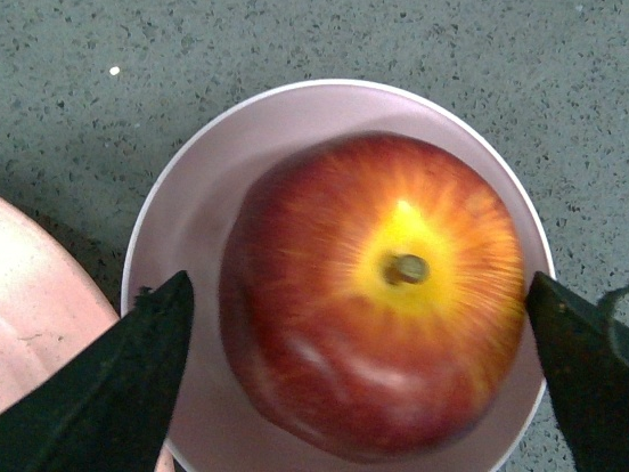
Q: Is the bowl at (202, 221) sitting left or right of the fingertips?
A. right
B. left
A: B
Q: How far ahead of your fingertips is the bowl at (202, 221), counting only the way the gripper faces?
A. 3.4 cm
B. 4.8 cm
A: A
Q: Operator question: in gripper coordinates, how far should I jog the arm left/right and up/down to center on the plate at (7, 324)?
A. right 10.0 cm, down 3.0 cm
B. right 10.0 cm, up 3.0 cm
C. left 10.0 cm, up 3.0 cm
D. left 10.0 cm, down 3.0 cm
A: D
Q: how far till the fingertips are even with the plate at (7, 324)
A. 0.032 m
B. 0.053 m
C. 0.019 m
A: C
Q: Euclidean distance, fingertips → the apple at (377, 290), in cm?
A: 1.0 cm
